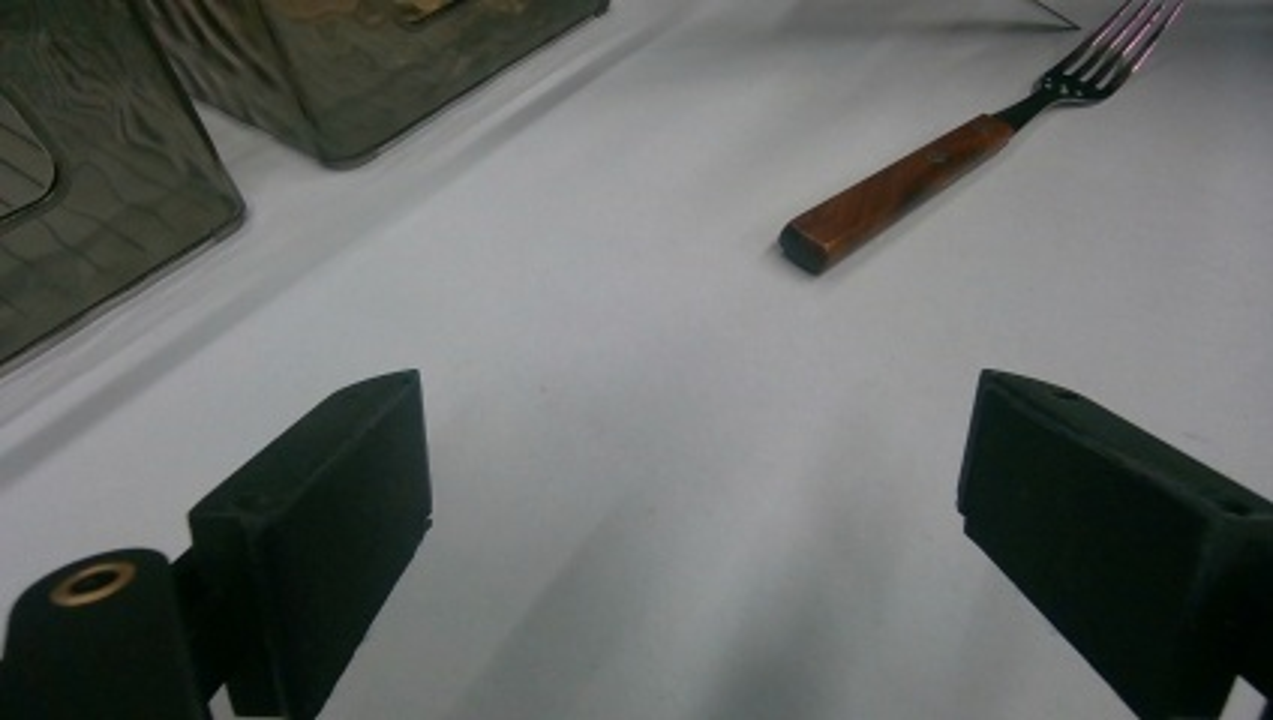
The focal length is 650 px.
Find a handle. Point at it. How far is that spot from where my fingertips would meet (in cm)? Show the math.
Where the fingertips would meet: pixel (692, 404), depth ~ 11.4 cm
Handle: pixel (851, 217), depth ~ 18.1 cm
Ahead = object depth - fingertip depth = 18.1 - 11.4 = 6.7 cm
Right of the fingertips ~ 5.0 cm
Down from the fingertips ~ -4.8 cm
Straight-line distance = sqrt(ahead**2 + right**2 + down**2) = sqrt(6.7**2 + 5.0**2 + (-4.8)**2) = 9.6 cm
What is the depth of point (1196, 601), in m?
0.058
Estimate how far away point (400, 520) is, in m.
0.085
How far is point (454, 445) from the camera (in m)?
0.143
